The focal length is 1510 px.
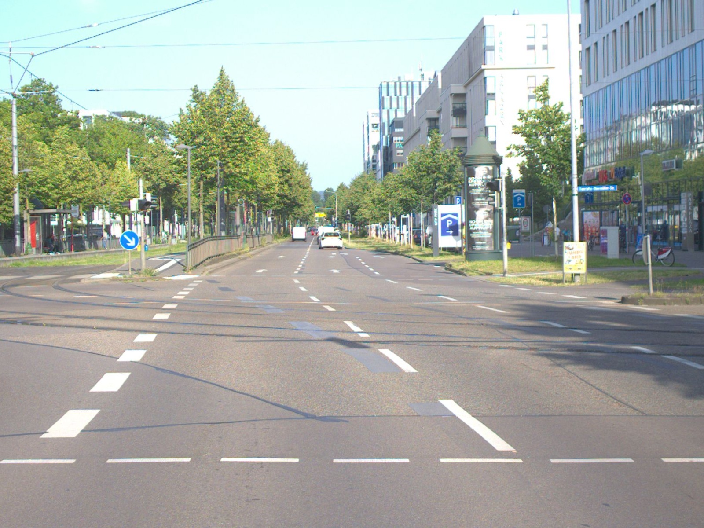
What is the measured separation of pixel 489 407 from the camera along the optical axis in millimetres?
12428

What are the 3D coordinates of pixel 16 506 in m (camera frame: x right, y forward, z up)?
(-1.81, 8.09, -1.30)

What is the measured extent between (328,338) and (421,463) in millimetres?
10234

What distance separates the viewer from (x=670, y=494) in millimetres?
8674

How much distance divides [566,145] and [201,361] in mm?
41885

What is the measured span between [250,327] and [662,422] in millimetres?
11421

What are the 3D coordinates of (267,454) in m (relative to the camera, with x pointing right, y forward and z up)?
(-0.56, 10.02, -1.26)

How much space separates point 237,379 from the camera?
14634mm

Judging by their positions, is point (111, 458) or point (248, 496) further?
point (111, 458)

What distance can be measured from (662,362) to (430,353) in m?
2.69

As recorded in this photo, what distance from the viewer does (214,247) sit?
58.7m

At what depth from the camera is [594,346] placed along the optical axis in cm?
1826

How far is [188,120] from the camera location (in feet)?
220

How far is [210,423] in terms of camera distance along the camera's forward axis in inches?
455

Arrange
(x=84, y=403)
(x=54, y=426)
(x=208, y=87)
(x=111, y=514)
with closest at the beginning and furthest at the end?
(x=111, y=514), (x=54, y=426), (x=84, y=403), (x=208, y=87)

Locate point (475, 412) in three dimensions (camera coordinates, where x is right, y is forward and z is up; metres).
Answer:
(0.99, 12.10, -1.18)

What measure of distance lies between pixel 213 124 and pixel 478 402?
53.9 metres

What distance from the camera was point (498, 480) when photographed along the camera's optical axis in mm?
9054

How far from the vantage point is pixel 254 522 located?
7716 millimetres

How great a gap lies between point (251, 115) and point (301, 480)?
67.8 metres

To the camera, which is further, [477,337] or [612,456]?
[477,337]

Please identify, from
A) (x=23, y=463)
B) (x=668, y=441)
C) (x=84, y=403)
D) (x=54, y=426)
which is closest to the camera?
(x=23, y=463)

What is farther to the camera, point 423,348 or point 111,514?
point 423,348
